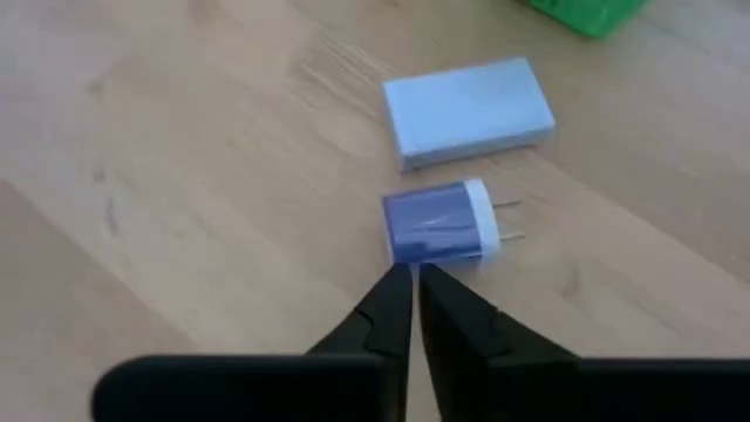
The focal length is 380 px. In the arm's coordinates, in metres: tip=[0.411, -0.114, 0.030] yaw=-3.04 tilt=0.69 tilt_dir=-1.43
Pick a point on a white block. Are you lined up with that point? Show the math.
White block: at (470, 111)
Where the gripper would land if it went straight down: (409, 292)
Offset right in the image ≈ 0.025 m
Offset up in the image ≈ 0.066 m
Image right, in the arm's axes = (cos(yaw), sin(yaw)) = (cos(-3.04), sin(-3.04)) = (-0.995, -0.101)
Image up, in the arm's axes = (-sin(yaw), cos(yaw)) = (0.101, -0.995)
Move = offset right × image right + offset up × image up = 0.025 × (-0.995, -0.101) + 0.066 × (0.101, -0.995) = (-0.018, -0.068) m
Goal = tip + move = (0.411, -0.114) + (-0.018, -0.068) = (0.393, -0.182) m
Distance to move = √((-0.018)² + (-0.068)²) = 0.070 m
Lined up (within 0.02 m)? 0.070 ≥ 0.02, so no
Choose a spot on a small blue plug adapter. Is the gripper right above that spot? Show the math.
Small blue plug adapter: at (442, 225)
Where the gripper would land if it went straight down: (409, 292)
Offset right in the image ≈ 0.010 m
Offset up in the image ≈ 0.017 m
Image right, in the arm's axes = (cos(yaw), sin(yaw)) = (cos(-3.04), sin(-3.04)) = (-0.995, -0.101)
Image up, in the arm's axes = (-sin(yaw), cos(yaw)) = (0.101, -0.995)
Move = offset right × image right + offset up × image up = 0.010 × (-0.995, -0.101) + 0.017 × (0.101, -0.995) = (-0.008, -0.018) m
Goal = tip + move = (0.411, -0.114) + (-0.008, -0.018) = (0.403, -0.132) m
Distance to move = √((-0.008)² + (-0.018)²) = 0.01970 m
Lined up (within 0.02 m)? 0.01970 < 0.02, so yes
